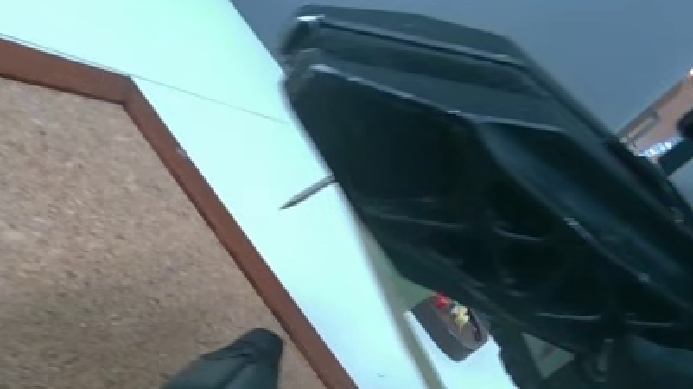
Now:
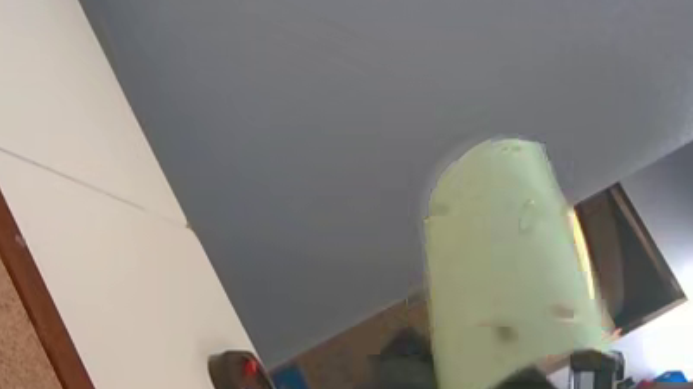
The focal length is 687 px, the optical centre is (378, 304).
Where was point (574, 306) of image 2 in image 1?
moved
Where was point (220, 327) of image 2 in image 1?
hidden
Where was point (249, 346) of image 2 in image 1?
hidden
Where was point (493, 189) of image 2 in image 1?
moved
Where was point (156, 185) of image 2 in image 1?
hidden
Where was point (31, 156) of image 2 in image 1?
[175, 84]
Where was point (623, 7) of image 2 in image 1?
out of view
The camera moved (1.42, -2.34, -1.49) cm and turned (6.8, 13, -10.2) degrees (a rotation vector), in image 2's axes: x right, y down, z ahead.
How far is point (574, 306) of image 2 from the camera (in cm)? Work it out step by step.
Same point in image 1: it moved, so can't triangulate
Depth by eye ≈ 7.6 cm
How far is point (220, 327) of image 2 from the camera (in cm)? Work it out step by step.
Same point in image 1: hidden, so can't triangulate
Depth by eye ≈ 55.6 cm
